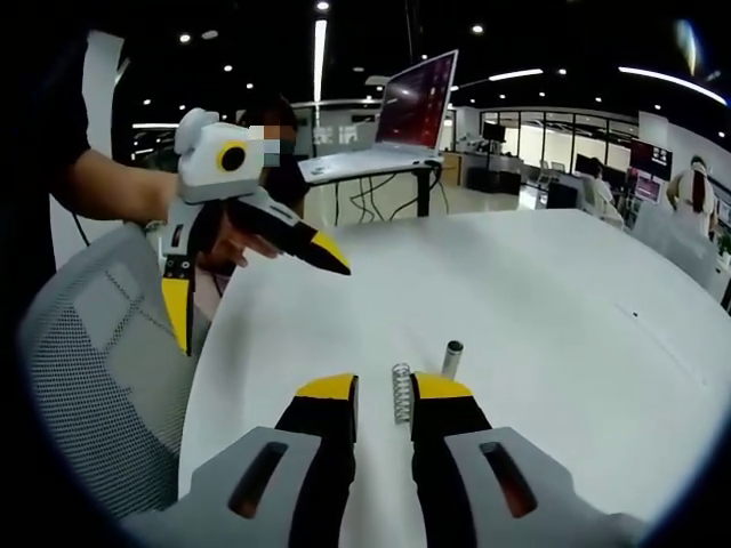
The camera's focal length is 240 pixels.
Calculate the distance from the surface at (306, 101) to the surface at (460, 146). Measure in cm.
Roughly 372 cm in a straight line.
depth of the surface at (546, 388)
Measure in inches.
The depth is 6 in.
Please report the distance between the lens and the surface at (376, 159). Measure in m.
It's 0.47 m away.
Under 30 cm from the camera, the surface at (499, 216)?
no
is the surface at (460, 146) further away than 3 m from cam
yes
